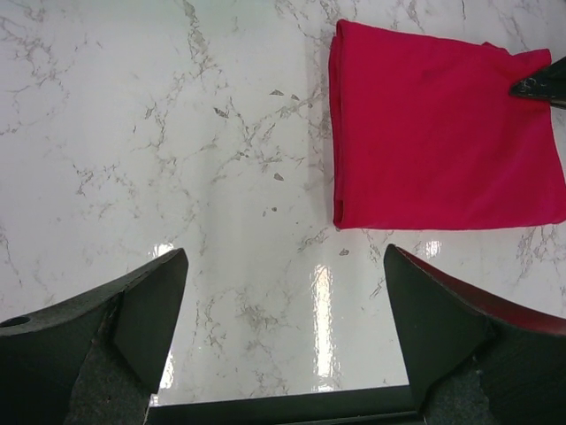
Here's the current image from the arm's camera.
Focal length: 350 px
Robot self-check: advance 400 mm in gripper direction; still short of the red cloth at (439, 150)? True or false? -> false
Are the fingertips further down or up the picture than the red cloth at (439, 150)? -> down
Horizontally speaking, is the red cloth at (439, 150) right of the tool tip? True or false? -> true
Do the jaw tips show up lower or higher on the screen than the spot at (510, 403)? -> higher
